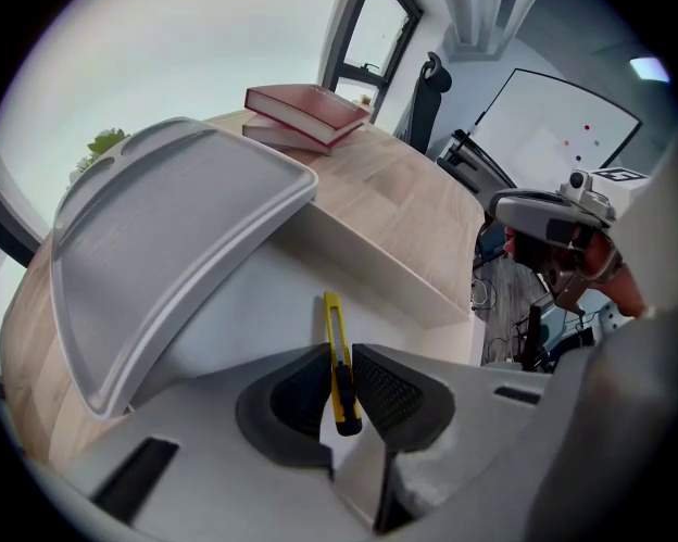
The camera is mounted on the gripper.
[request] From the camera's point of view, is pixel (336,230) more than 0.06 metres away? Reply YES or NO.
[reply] YES
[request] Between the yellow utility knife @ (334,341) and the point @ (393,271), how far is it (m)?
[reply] 0.069 metres
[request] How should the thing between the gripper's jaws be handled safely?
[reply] Keep the blade retracted and hold it by the handle.
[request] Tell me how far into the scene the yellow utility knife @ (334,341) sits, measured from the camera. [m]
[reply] 0.115 metres
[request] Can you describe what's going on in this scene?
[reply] A gripper is holding a yellow and black cutter over an open white container on a wood-look table. A grey tray or lid rests partly across the container, and two books are stacked behind it. In the background there is a window, a dark chair and a whiteboard with a few coloured dots on it.
